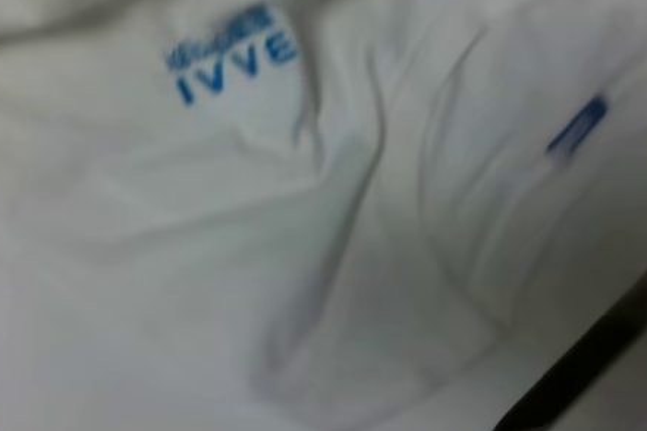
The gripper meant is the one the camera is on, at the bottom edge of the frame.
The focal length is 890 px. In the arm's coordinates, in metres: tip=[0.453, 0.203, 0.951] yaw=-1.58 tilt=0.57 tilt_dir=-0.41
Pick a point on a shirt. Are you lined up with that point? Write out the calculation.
Shirt: pixel (278, 192)
Where the gripper would land: (182, 343)
Gap right in the picture ≈ 0.035 m
Gap up in the picture ≈ 0.056 m
Picture right, in the arm's axes = (cos(yaw), sin(yaw)) = (cos(-1.58), sin(-1.58)) = (-0.009, -1.000)
Picture up, in the arm's axes = (-sin(yaw), cos(yaw)) = (1.000, -0.009)
Move = gap right * picture right + gap up * picture up = 0.035 * (-0.009, -1.000) + 0.056 * (1.000, -0.009) = (0.056, -0.036) m
Target = tip + move = (0.453, 0.203) + (0.056, -0.036) = (0.509, 0.167) m
Length of the move = sqrt(0.056^2 + (-0.036)^2) = 0.067 m
Lined up (within 0.02 m)? 0.067 >= 0.02, so no
